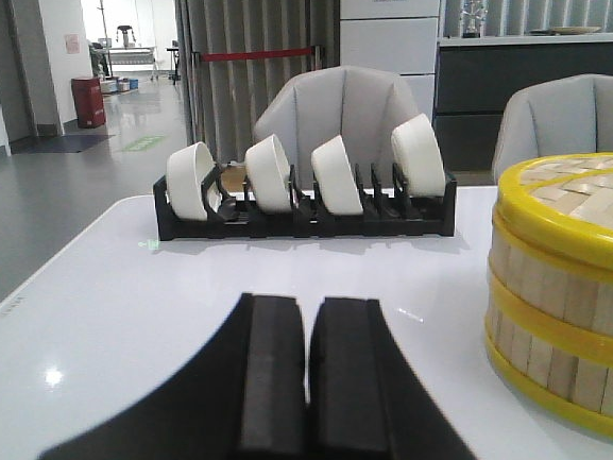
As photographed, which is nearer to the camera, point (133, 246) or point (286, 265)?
point (286, 265)

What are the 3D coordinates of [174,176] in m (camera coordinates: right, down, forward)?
(-0.177, -0.072, 0.700)

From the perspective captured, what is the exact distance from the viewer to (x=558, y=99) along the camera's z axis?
3.562 feet

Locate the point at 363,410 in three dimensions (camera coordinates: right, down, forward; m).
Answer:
(0.009, 0.029, 0.085)

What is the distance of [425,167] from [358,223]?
11.6 centimetres

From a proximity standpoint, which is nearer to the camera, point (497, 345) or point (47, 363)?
point (497, 345)

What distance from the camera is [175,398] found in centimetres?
8.3

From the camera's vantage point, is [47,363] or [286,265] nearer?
[47,363]

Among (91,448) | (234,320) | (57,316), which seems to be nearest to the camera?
(91,448)

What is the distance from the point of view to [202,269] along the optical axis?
63.8 centimetres

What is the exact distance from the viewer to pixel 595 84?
109.7 centimetres

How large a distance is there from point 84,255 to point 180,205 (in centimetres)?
13.7

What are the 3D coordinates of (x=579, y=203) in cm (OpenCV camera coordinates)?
(18.6, -1.8, 35.7)

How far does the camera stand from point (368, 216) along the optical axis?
725 mm

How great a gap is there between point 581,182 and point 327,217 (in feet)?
1.236

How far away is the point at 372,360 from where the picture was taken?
0.098 m

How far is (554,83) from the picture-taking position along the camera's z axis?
43.95 inches

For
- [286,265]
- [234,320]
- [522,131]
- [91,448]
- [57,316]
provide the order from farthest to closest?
1. [522,131]
2. [286,265]
3. [57,316]
4. [234,320]
5. [91,448]

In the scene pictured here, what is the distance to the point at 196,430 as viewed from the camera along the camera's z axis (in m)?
0.076

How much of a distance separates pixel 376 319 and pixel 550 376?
32.2cm

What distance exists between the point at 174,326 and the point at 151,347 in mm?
37

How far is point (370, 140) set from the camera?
1.568 m
